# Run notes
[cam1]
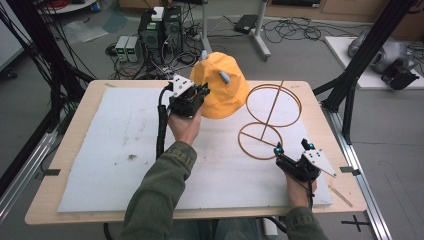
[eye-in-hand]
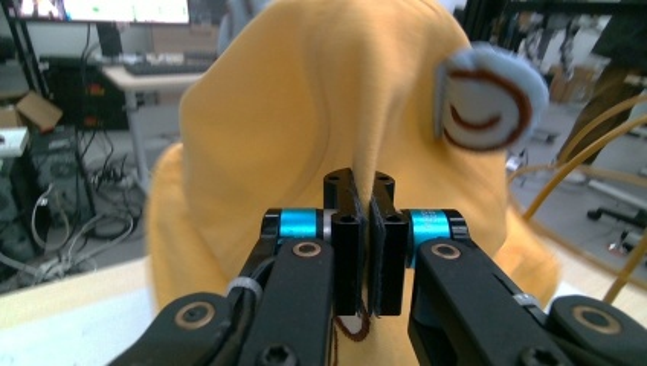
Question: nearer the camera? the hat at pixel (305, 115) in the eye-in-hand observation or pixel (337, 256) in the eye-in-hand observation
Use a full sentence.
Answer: For the hat at pixel (305, 115) in the eye-in-hand observation versus pixel (337, 256) in the eye-in-hand observation, closer to the camera is pixel (337, 256) in the eye-in-hand observation.

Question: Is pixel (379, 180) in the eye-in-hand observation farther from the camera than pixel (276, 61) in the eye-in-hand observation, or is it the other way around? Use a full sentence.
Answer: Between pixel (276, 61) in the eye-in-hand observation and pixel (379, 180) in the eye-in-hand observation, the one that lies farther from the camera is pixel (276, 61) in the eye-in-hand observation.

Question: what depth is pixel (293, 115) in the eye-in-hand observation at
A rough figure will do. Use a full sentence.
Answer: Seen from the camera, pixel (293, 115) in the eye-in-hand observation lies at a depth of 14cm.

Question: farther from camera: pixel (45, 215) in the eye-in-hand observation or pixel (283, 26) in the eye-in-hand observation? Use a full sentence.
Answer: For pixel (45, 215) in the eye-in-hand observation versus pixel (283, 26) in the eye-in-hand observation, the deeper object is pixel (45, 215) in the eye-in-hand observation.

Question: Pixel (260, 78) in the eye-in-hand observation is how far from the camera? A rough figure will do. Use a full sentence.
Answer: Looking through the camera, pixel (260, 78) in the eye-in-hand observation is about 14cm away.

